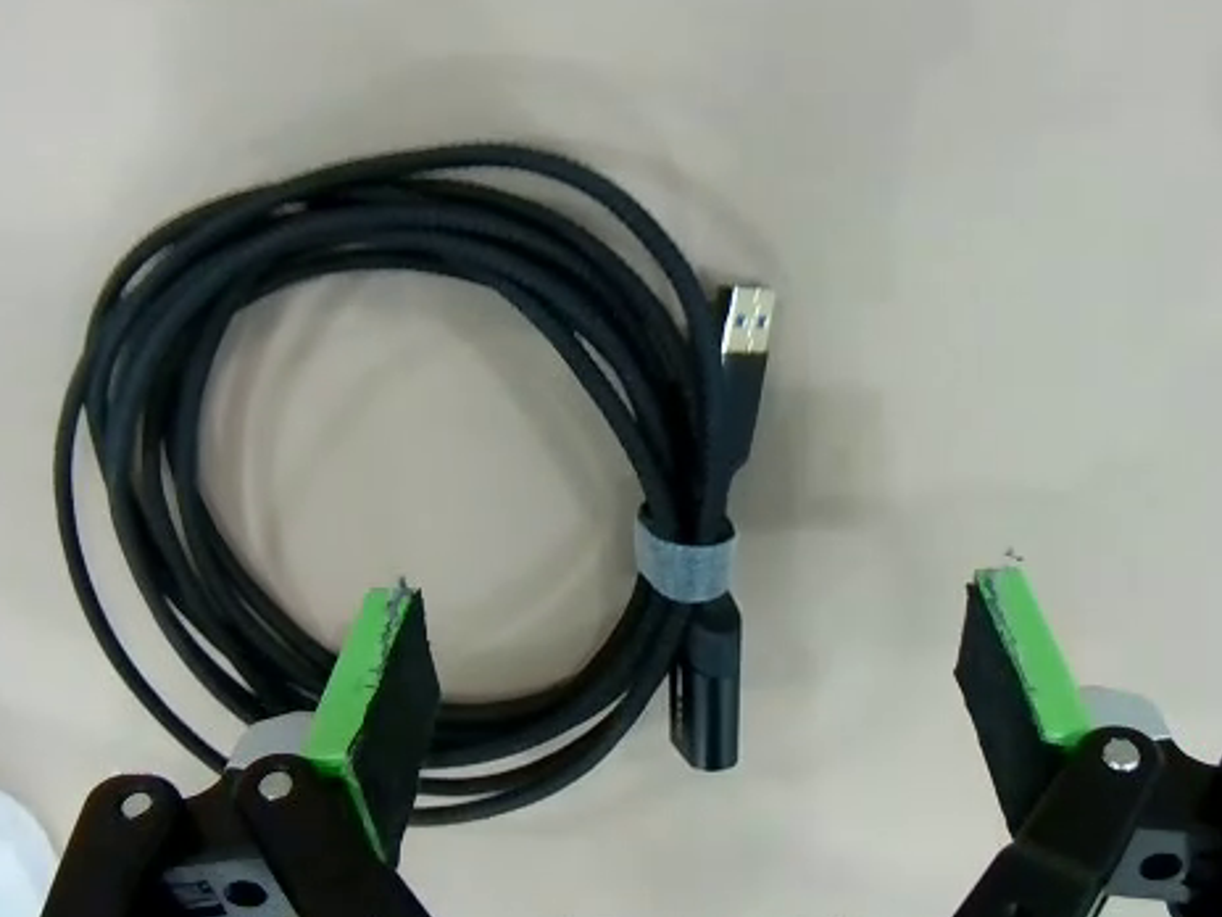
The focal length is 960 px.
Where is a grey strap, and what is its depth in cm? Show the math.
Position in the image: (691, 575)
Edge pixels: (636, 556), (726, 571)
Size in the image = √((726 − 636)² + (571 − 556)²) = 91 px
Real size ≈ 1.7 cm
Depth = focal length × real size ÷ size in the image = 960 × 1.7 ÷ 91 = 17.9 cm
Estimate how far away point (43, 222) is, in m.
0.171
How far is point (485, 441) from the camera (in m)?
0.185
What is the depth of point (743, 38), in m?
0.168
